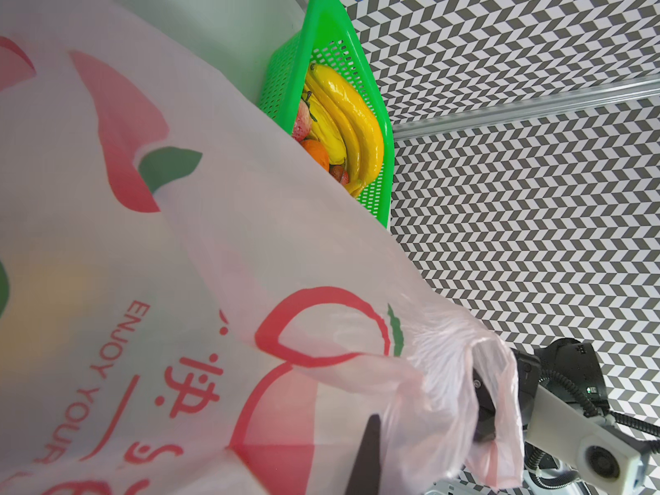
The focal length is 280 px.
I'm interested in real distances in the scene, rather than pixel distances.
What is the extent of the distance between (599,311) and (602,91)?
50.1 centimetres

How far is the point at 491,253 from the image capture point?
2.436 feet

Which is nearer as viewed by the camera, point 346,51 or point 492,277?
point 346,51

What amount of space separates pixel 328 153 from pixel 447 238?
523 mm

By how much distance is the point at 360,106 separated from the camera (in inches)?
16.26

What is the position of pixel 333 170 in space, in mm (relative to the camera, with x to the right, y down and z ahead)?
(11, -122, 497)

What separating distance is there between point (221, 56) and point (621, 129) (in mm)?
859

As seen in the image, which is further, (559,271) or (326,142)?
(559,271)

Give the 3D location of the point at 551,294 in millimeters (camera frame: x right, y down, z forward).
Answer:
(588, 115, 656)

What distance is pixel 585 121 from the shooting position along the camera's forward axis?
634 millimetres

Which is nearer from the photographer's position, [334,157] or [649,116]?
[334,157]

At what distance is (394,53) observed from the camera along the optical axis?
597 mm

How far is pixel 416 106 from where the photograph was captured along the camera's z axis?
0.770m

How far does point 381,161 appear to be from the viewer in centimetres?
46.8

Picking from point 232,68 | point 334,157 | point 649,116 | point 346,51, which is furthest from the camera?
point 649,116

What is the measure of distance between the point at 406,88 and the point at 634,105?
53.8 centimetres

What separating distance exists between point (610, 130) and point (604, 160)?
2.61 inches

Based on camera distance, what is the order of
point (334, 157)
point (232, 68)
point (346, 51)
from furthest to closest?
1. point (334, 157)
2. point (346, 51)
3. point (232, 68)

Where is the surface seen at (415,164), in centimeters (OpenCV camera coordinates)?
(28.1, -24.4, 87.4)

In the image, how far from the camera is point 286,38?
1.504 feet

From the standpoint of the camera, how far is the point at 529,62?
57.3cm

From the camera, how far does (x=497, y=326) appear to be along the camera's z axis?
2.386ft

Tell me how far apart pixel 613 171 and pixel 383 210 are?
607 mm
